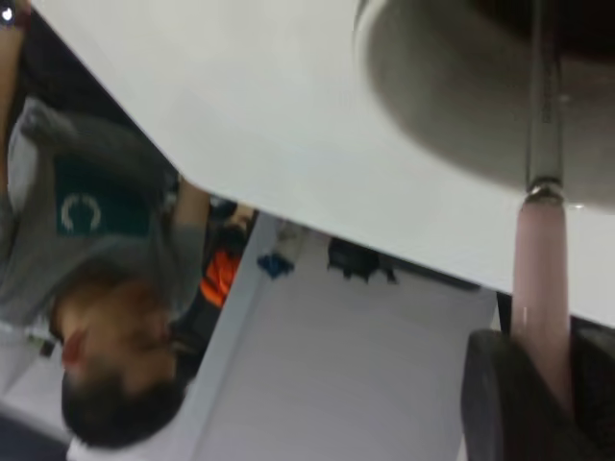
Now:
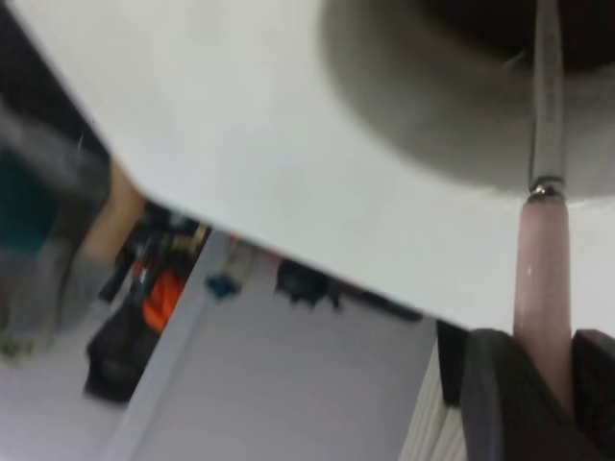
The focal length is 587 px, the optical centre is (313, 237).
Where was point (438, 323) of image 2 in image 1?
[496, 292]
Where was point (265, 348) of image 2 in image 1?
[322, 324]
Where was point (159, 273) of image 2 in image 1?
[212, 255]
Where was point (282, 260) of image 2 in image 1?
[332, 236]
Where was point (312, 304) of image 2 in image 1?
[366, 277]
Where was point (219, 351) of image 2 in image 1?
[277, 329]
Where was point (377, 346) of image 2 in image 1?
[434, 317]
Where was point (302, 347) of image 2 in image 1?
[358, 321]
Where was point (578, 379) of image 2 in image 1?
on the gripper
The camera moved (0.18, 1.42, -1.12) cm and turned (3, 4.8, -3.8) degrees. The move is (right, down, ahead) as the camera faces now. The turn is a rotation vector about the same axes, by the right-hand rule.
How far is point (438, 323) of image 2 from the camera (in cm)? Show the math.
Match in image 1: (496, 292)
Lens distortion: small
Corrected for the turn = (496, 292) rotated by (-3, -4.8, 3.8) degrees = (439, 332)
Parallax in y = 332 − 323 = 9 px, too small to triangulate
Depth ≈ 129.7 cm
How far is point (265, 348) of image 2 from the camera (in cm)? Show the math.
Match in image 1: (322, 324)
Lens distortion: small
Corrected for the turn = (322, 324) rotated by (-3, -4.8, 3.8) degrees = (266, 355)
Parallax in y = 355 − 348 = 7 px, too small to triangulate
Depth ≈ 141.5 cm
